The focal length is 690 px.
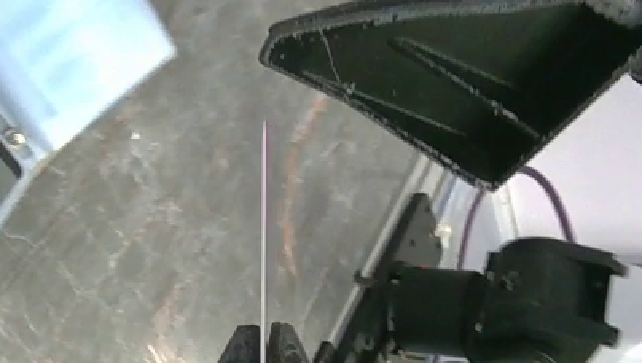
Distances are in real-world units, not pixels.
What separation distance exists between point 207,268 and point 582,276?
23.5 cm

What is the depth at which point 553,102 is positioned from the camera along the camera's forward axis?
19.4cm

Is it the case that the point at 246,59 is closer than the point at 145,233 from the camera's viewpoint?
No

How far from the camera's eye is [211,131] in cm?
34.2

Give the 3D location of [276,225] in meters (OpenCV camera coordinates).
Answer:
(-0.026, 0.025, 0.390)

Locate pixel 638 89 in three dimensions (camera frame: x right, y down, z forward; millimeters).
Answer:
(293, -83, 670)

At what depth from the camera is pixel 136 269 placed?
0.294 meters

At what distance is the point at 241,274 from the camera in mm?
360

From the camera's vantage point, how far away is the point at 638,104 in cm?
67.9

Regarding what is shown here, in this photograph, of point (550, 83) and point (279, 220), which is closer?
point (550, 83)

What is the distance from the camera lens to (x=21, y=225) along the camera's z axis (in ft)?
0.801

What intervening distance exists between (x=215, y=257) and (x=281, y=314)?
70 mm

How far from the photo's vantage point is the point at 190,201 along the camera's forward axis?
12.87 inches

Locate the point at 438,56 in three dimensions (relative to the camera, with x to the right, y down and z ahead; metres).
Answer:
(0.031, -0.033, 0.191)

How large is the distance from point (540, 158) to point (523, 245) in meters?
0.333

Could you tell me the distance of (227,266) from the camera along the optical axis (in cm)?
34.9

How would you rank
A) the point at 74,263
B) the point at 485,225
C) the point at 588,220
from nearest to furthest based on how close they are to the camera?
1. the point at 74,263
2. the point at 485,225
3. the point at 588,220

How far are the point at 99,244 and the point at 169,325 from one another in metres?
0.057

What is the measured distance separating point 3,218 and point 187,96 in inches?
4.84

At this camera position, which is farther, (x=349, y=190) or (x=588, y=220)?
(x=588, y=220)

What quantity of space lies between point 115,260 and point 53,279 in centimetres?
3.2

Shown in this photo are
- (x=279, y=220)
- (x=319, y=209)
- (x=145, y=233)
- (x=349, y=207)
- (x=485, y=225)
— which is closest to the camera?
(x=145, y=233)

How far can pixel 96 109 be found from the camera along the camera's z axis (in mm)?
252
